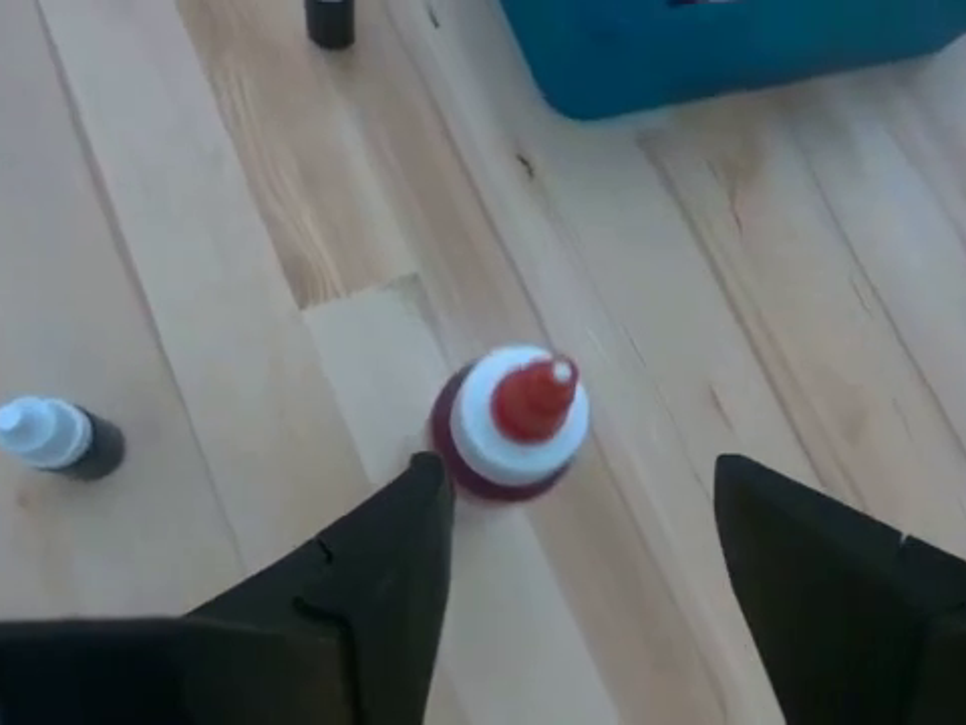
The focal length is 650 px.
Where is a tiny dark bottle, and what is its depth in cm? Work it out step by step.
Pixel: (63, 440)
Opposite edges: (49, 470), (68, 402)
Apparent size = √((68 - 49)² + (470 - 402)²) = 71 px
True size ≈ 1.8 cm
Depth = focal length · true size / apparent size = 650 · 1.8 / 71 = 16.5 cm
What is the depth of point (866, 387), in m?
0.271
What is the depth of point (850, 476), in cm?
25.7
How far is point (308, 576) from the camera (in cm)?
6.5
